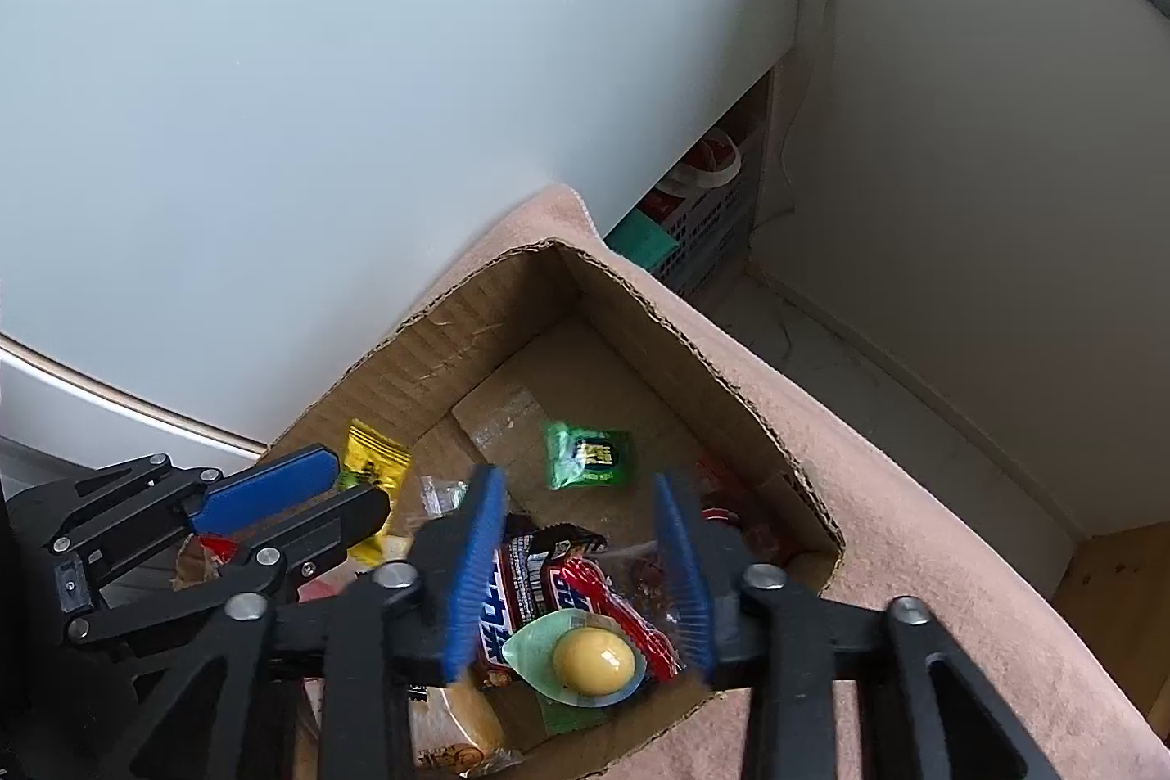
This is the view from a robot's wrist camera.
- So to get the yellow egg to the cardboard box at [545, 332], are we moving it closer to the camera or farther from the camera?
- farther
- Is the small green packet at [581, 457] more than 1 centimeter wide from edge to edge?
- yep
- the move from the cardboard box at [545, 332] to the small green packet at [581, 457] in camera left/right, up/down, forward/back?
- 1.7 centimeters right / 5.3 centimeters down / 3.6 centimeters back
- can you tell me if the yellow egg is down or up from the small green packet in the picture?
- down
